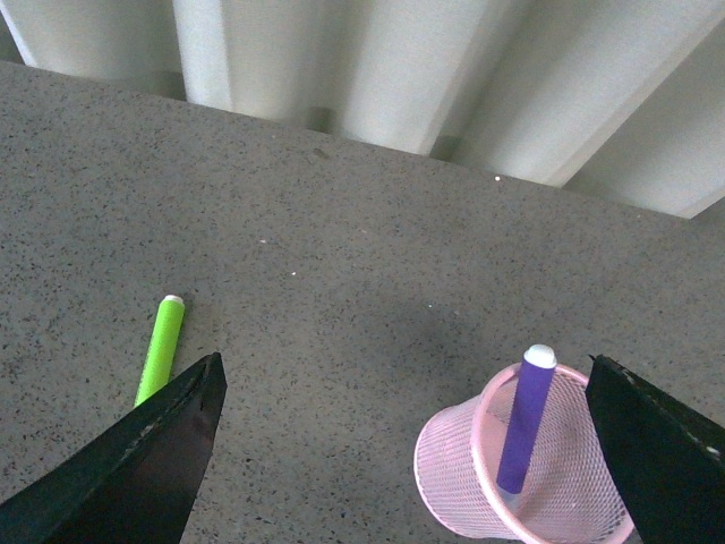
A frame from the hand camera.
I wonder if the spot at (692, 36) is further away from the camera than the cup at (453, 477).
yep
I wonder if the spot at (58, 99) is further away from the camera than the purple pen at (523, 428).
yep
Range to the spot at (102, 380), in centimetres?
approximately 27.1 centimetres
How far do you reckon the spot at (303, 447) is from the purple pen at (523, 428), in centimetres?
approximately 13.3 centimetres
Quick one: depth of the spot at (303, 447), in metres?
approximately 0.279 metres
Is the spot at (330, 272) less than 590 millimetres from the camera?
yep
